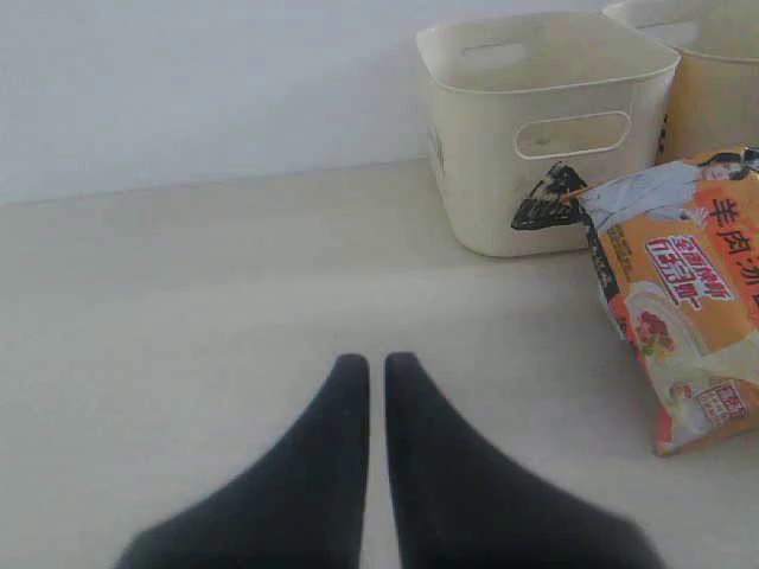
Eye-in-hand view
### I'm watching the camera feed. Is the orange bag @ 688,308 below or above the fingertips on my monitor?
above

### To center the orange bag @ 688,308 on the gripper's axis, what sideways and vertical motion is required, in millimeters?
right: 149; down: 52

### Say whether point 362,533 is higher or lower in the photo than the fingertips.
lower

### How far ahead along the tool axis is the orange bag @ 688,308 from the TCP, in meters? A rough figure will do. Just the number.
0.16

